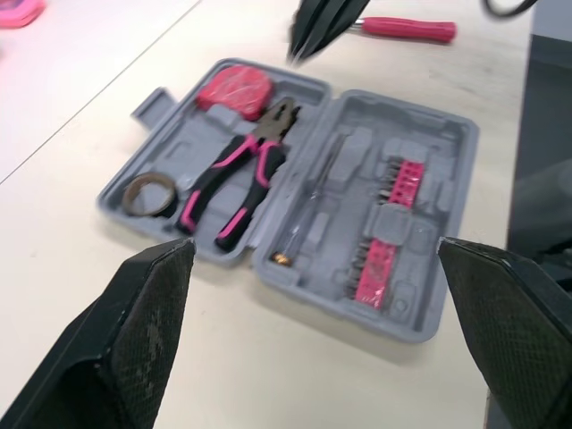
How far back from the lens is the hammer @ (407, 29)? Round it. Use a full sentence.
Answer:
Seen from the camera, the hammer @ (407, 29) lies at a depth of 15 inches.
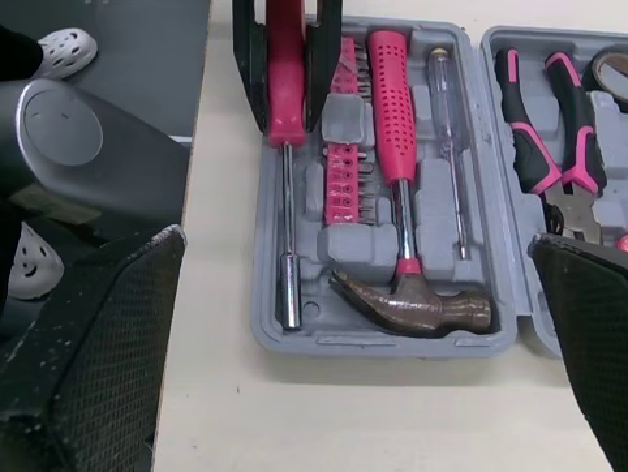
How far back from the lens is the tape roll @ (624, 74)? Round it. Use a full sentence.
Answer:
Seen from the camera, the tape roll @ (624, 74) lies at a depth of 12 inches.
